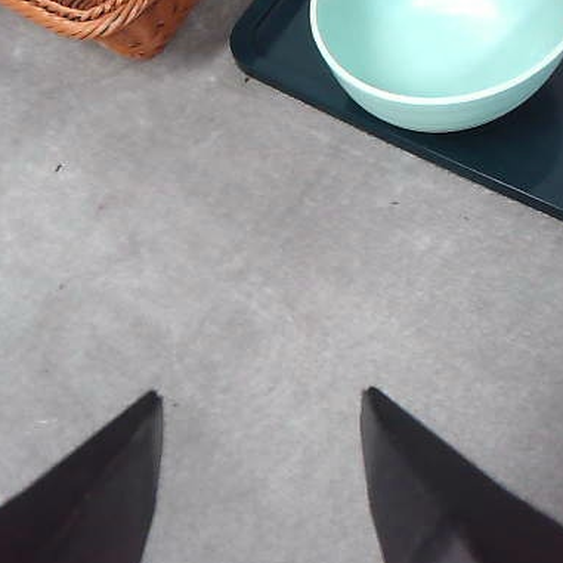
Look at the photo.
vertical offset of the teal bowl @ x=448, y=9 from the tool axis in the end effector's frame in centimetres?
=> Up 6.4cm
